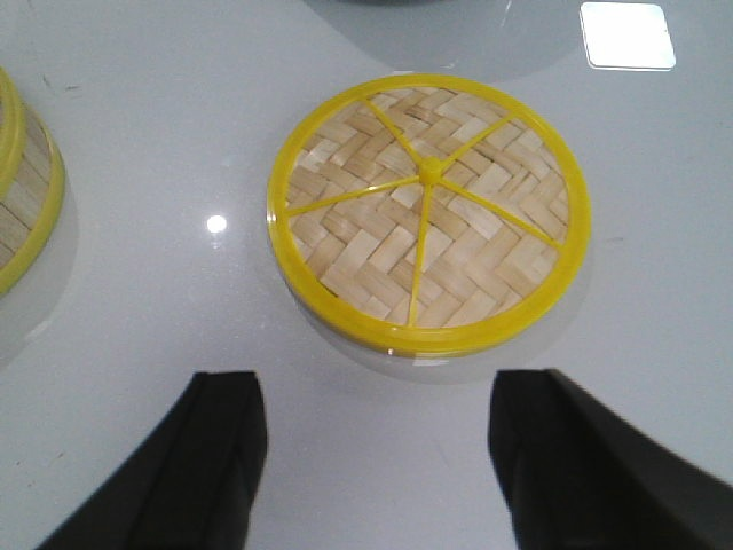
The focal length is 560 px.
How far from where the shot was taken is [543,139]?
1.329ft

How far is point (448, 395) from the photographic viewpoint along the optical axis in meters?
0.346

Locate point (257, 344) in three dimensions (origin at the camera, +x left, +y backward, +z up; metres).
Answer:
(0.067, -0.359, -0.052)

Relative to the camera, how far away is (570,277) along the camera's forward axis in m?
0.361

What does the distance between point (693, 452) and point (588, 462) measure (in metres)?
0.307

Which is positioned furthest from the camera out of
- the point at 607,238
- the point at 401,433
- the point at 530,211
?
the point at 607,238

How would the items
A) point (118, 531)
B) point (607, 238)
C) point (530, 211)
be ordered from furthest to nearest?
1. point (607, 238)
2. point (530, 211)
3. point (118, 531)

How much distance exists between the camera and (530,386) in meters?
0.104

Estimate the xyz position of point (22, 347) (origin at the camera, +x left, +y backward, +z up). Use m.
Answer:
(0.212, -0.355, -0.054)

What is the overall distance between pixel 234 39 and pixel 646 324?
0.384 meters

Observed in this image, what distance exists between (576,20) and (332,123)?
0.247m

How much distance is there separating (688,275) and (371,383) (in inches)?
8.97

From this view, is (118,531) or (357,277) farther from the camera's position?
(357,277)

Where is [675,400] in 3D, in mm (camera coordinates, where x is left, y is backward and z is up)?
(-191, -348, -85)

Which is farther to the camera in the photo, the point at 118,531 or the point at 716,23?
the point at 716,23

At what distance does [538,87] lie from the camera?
1.502 feet

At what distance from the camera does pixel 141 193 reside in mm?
407

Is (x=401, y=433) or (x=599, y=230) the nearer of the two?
(x=401, y=433)

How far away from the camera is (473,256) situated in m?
0.353

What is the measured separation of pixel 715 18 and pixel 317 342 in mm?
448

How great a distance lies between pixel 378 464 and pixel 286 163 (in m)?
0.209

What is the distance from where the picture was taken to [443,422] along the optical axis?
339mm

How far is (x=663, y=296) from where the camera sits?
378 millimetres
